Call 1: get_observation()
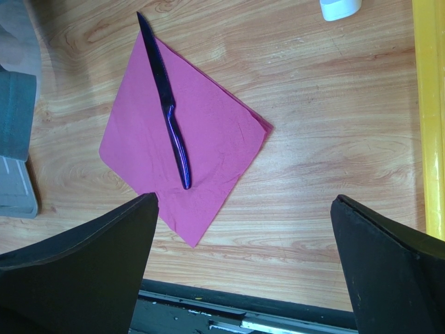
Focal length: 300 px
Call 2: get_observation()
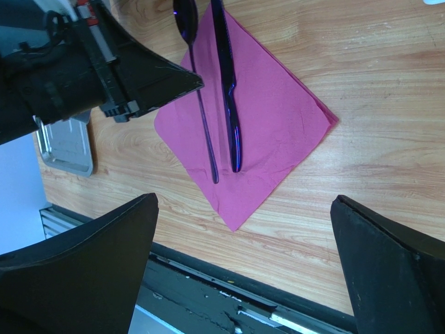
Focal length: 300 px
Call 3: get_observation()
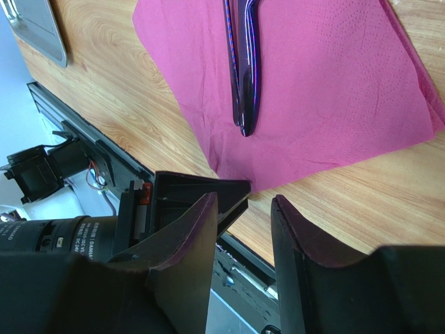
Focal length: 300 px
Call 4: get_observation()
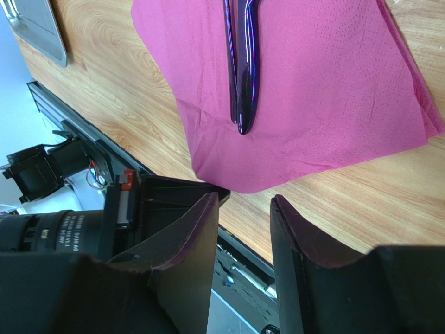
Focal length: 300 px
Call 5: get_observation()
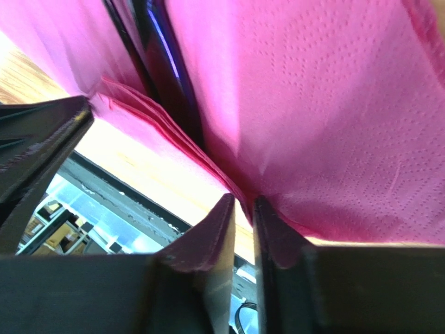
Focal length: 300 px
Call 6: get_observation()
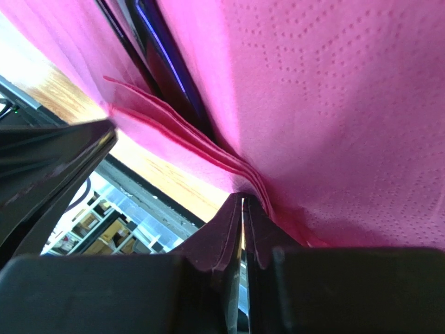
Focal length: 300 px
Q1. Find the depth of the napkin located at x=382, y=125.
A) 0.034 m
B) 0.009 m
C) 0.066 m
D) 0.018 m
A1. C

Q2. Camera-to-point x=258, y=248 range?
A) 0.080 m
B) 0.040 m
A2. A

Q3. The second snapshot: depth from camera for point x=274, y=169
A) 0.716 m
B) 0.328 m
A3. B

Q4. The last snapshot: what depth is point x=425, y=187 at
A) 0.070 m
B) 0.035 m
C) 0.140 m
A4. A

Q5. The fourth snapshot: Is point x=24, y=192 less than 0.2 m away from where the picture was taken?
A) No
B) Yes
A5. A

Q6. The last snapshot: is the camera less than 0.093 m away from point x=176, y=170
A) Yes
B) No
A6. B

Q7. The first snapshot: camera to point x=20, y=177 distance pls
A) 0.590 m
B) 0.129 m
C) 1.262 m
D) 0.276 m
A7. A

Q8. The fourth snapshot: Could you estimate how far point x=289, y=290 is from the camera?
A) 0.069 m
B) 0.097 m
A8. A

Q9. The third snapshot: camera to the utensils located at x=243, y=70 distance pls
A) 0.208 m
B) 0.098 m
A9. A

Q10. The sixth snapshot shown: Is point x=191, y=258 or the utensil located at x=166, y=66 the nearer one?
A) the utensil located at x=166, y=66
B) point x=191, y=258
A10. B

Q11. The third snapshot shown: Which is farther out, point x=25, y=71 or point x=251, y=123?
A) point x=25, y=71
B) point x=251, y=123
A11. A

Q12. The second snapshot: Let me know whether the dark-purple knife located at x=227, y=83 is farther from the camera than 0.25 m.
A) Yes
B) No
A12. A

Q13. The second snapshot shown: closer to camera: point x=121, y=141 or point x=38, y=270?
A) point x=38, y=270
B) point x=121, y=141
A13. A

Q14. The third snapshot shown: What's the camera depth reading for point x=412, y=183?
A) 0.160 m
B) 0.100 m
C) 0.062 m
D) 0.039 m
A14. A

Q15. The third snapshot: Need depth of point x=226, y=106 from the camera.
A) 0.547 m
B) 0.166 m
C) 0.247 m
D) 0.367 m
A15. C

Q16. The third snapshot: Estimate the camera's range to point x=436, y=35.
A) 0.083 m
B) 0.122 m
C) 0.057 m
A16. B

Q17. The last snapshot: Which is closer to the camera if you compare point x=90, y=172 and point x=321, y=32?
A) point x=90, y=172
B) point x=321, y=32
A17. B

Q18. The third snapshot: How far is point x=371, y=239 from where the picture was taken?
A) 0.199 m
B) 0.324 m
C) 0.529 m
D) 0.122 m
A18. A

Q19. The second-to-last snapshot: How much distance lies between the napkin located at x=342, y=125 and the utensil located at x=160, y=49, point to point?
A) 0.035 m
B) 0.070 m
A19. B

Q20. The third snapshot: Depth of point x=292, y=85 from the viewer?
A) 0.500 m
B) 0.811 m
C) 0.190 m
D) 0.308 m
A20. C

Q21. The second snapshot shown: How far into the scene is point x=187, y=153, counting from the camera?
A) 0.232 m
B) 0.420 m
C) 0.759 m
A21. B

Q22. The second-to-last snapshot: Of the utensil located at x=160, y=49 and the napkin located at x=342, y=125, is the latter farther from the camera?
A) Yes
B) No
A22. B

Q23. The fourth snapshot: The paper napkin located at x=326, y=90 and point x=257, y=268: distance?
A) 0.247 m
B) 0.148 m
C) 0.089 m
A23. A

